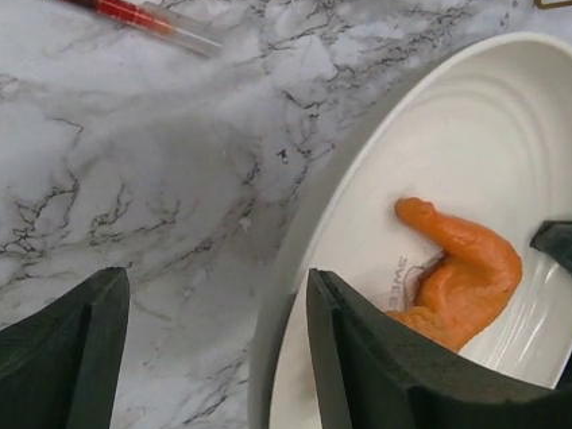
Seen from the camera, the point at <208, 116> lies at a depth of 11.3 in.
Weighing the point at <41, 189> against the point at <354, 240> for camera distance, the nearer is the point at <354, 240>.
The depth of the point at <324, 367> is 4.8 in.
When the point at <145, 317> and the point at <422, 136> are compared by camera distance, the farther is the point at <145, 317>.
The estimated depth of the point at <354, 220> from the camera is 6.8 in.
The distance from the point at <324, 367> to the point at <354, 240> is 2.4 in.
